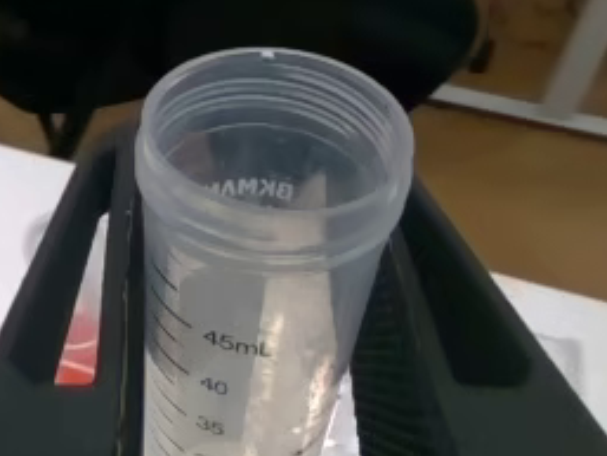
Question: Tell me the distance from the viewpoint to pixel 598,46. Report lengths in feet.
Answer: 5 feet

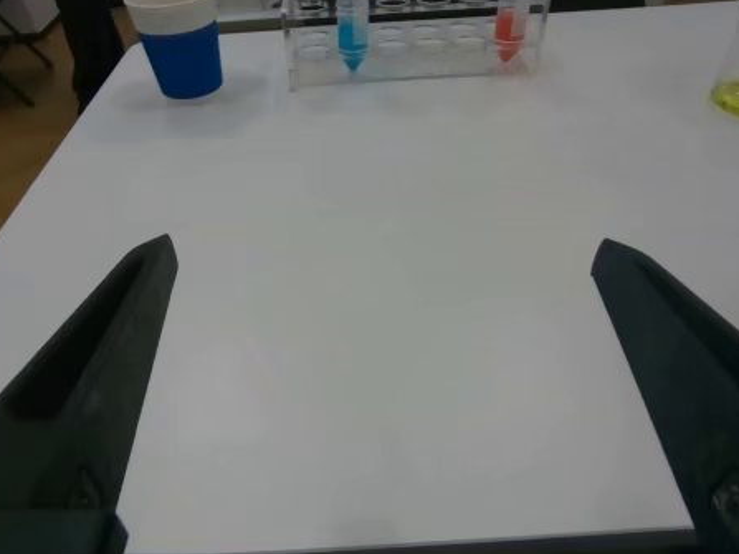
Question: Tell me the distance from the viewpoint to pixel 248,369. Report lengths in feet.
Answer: 1 foot

